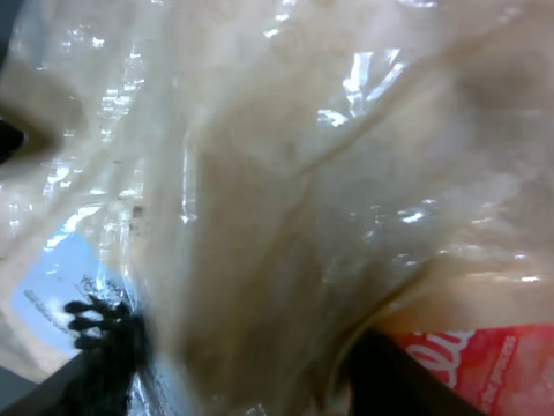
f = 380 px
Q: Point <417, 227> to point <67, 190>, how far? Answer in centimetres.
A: 9.4 cm.
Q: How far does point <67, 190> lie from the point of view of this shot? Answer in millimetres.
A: 102 mm.
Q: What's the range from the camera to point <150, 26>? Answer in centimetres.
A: 9.3 cm.
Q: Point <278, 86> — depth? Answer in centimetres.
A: 9.1 cm.
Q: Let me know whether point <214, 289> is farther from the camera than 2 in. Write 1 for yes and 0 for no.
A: 1
